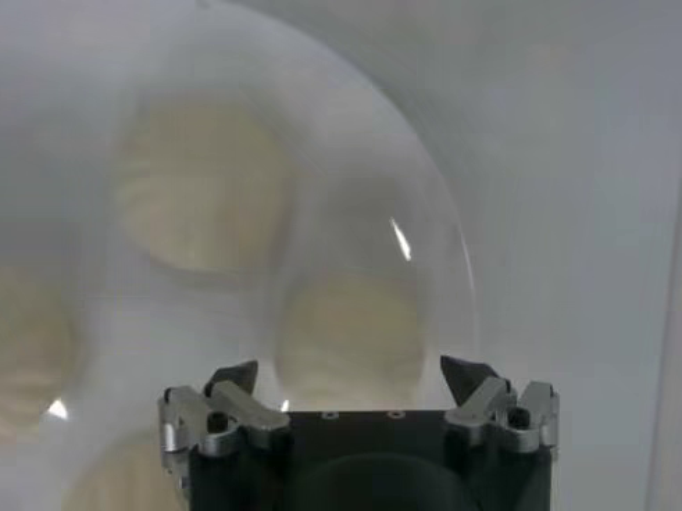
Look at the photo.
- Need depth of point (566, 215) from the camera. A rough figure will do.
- Roughly 30 centimetres.
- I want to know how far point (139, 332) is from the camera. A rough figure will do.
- 21 centimetres, roughly.
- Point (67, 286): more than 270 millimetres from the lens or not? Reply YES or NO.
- NO.
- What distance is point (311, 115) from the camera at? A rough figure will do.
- It's roughly 22 centimetres from the lens.
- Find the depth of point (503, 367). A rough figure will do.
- It's about 28 centimetres away.
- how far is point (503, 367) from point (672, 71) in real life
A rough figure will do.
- Close to 24 centimetres.
